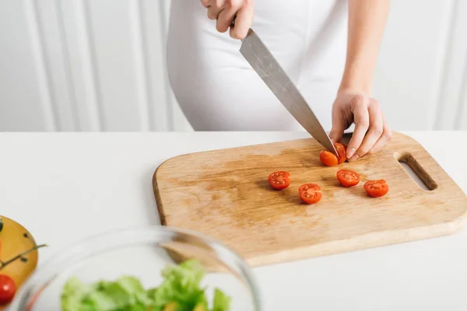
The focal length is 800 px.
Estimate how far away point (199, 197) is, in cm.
93.3
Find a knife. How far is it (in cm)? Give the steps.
Pixel: (283, 87)
Endpoints: (244, 37), (338, 155)
Size in pixels = √((338 - 244)² + (155 - 37)²) = 151 px
Real size ≈ 19.0 cm
Distance = focal length · real size / size in pixels = 800 · 19.0 / 151 = 100.7 cm
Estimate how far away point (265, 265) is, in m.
0.855
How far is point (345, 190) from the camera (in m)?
0.947
